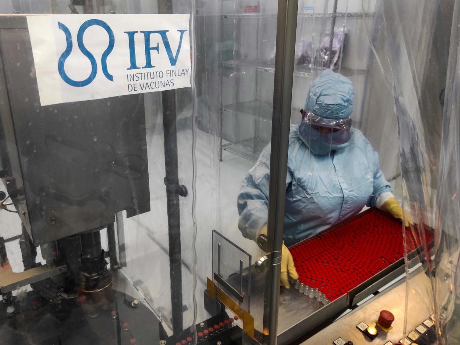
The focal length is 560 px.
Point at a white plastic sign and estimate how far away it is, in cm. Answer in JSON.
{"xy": [108, 54], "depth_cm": 119.2}
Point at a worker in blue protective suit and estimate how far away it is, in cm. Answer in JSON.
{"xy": [319, 172], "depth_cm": 222.7}
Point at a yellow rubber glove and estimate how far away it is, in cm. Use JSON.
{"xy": [284, 263], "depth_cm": 181.7}
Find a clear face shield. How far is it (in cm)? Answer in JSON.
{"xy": [325, 129], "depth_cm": 213.0}
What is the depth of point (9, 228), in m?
1.30
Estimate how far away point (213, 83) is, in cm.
136.6
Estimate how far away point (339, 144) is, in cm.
219.9
